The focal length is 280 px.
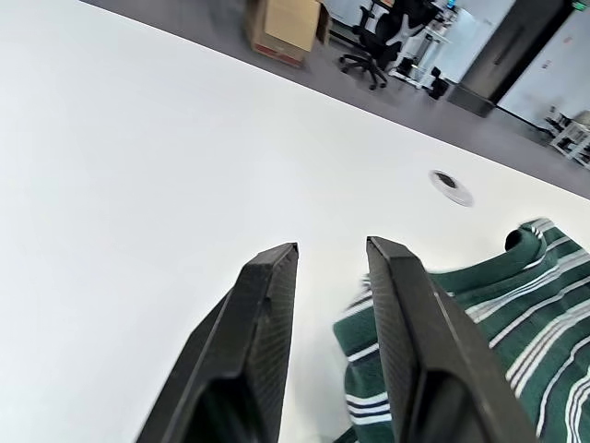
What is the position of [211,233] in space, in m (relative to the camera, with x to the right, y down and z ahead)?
(-0.066, -0.003, 0.196)

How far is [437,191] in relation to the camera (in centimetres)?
39.8

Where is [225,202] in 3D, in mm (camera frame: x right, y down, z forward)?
(-63, -27, 221)

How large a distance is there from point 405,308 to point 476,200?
447 millimetres

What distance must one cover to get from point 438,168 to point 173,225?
0.41m

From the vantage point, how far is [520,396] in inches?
7.27

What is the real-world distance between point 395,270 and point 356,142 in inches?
14.04

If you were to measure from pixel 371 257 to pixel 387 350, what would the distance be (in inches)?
1.13

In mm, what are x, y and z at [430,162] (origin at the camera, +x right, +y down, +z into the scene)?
(200, -119, 448)

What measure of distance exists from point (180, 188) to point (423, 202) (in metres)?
0.29

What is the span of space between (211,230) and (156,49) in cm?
27.8

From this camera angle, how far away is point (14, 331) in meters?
0.12

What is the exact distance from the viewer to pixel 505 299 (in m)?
0.23

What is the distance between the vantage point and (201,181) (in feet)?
0.74

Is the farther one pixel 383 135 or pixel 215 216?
pixel 383 135

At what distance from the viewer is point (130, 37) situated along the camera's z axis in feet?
1.07

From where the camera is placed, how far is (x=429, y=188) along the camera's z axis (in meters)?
0.40

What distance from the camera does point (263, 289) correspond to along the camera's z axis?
0.07m

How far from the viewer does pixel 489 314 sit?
22.2 cm
